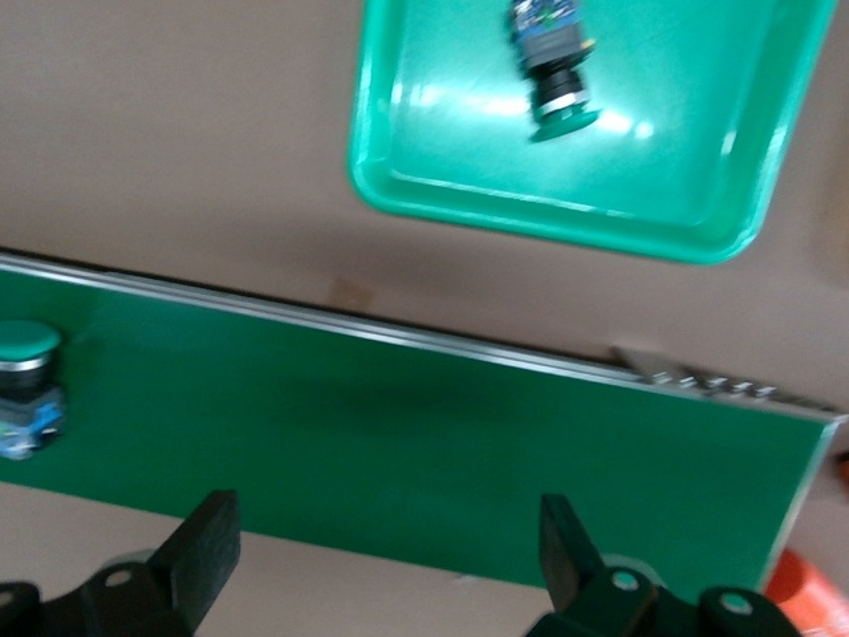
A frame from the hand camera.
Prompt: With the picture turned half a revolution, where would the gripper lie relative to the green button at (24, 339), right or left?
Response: left

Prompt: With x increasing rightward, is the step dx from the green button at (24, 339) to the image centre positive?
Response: yes

